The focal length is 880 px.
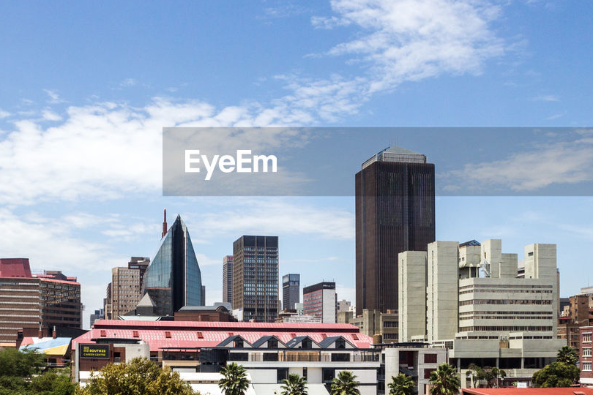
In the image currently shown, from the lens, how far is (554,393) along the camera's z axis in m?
72.0

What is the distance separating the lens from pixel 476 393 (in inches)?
2995

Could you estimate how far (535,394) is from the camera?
71388mm

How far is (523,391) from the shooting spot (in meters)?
73.4
